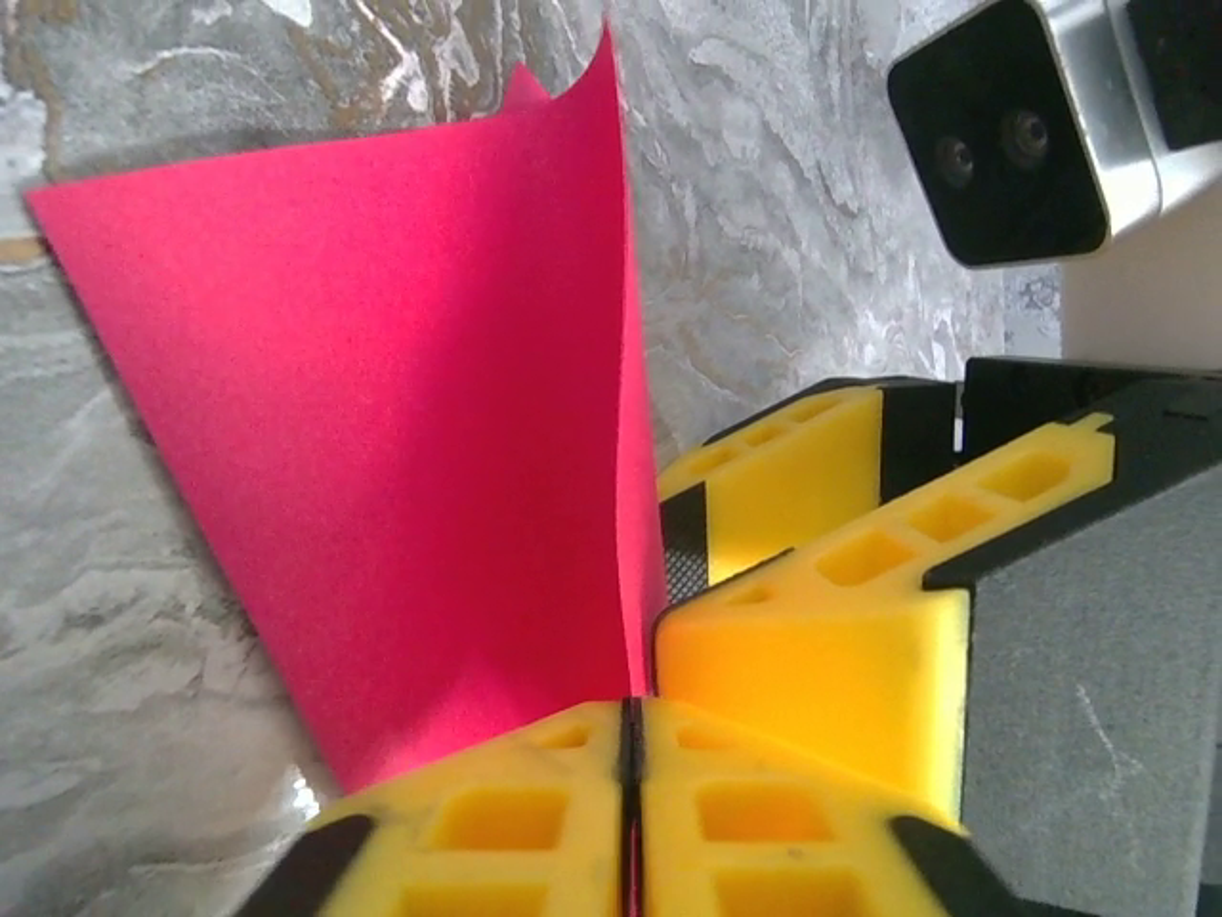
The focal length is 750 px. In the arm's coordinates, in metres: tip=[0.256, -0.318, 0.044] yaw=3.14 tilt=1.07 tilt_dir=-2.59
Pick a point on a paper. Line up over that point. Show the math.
Paper: pixel (371, 342)
Going straight down, the gripper lands at: (530, 719)
Gap right in the picture: about -0.021 m
Gap up in the picture: about 0.049 m
Picture right, in the arm's axes = (cos(yaw), sin(yaw)) = (cos(3.14), sin(3.14)) = (-1.000, 0.002)
Picture up, in the arm's axes = (-sin(yaw), cos(yaw)) = (-0.002, -1.000)
Move = gap right * picture right + gap up * picture up = -0.021 * (-1.000, 0.002) + 0.049 * (-0.002, -1.000) = (0.021, -0.049) m
New position = tip + move = (0.256, -0.318) + (0.021, -0.049) = (0.277, -0.367) m
Distance to move = sqrt(0.021^2 + (-0.049)^2) = 0.053 m
Lined up to begin with (within 0.02 m)? 0.053 >= 0.02, so no
